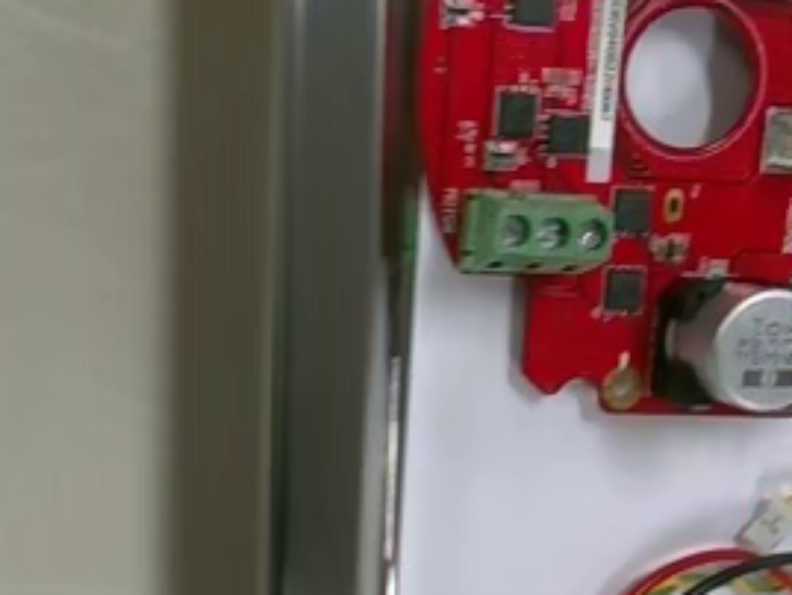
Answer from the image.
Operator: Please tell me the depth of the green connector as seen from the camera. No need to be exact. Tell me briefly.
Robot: Depth: 6 in.
